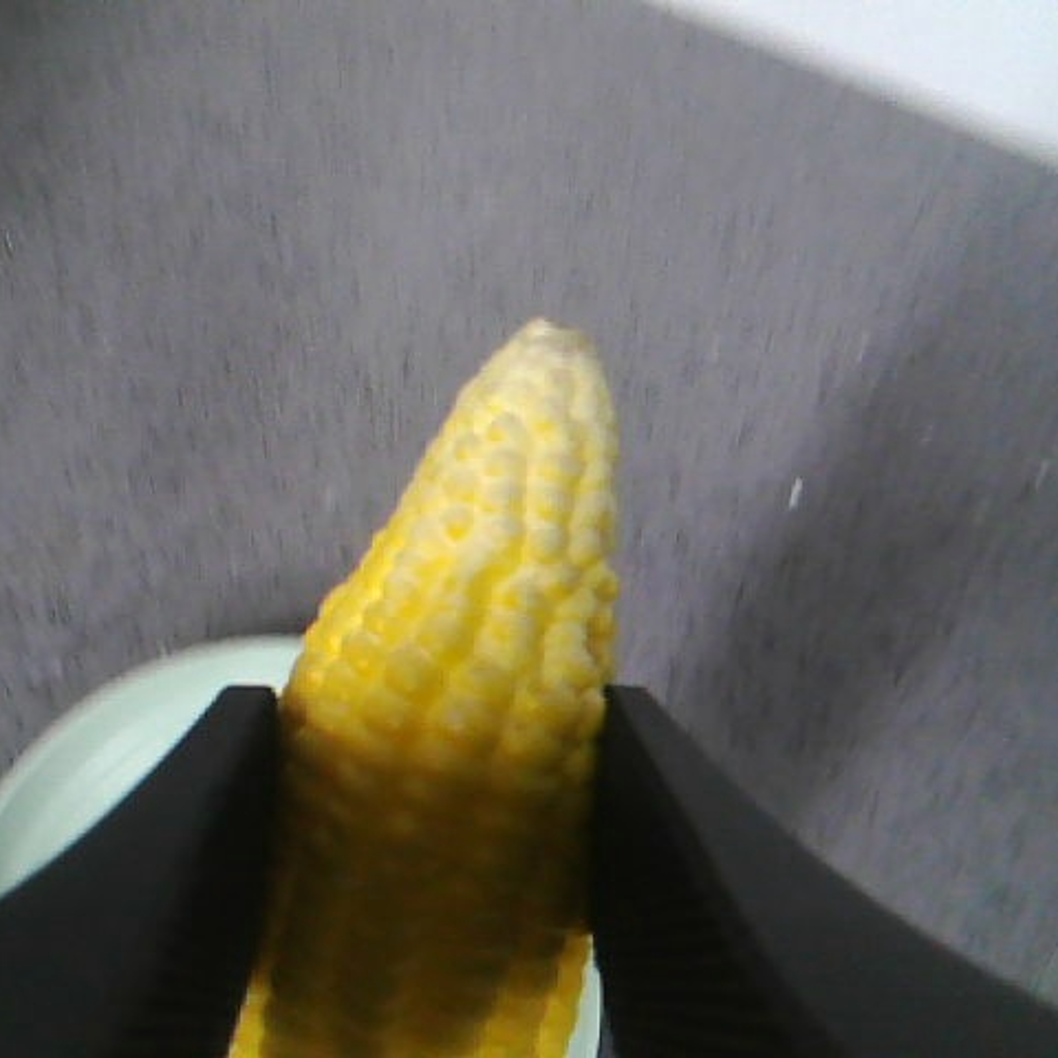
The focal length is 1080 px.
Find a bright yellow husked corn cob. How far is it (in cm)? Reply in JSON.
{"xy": [441, 699], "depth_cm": 10.4}
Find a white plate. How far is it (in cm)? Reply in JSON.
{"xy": [102, 748], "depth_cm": 34.8}
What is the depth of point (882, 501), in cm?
38.0
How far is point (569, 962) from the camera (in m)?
0.11
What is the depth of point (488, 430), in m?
0.12
